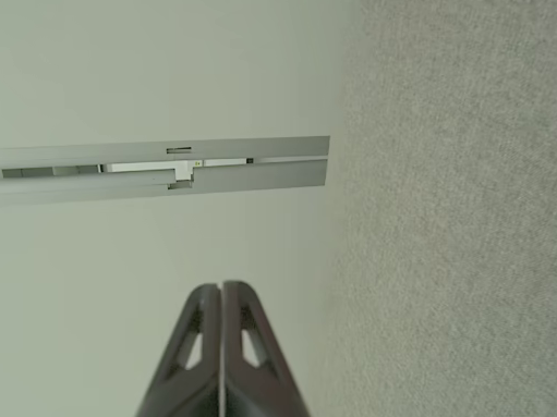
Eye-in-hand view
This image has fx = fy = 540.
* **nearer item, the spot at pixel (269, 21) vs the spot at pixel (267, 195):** The spot at pixel (269, 21).
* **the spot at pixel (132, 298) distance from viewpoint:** 33in.
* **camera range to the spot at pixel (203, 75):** 28in.
